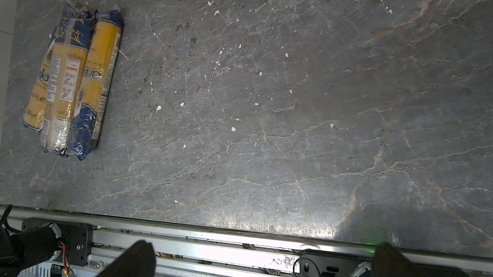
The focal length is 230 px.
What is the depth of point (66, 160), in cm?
49.3
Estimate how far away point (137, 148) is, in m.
0.44
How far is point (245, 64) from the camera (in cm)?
38.6
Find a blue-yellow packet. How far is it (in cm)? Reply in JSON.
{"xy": [104, 46], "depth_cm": 45.2}
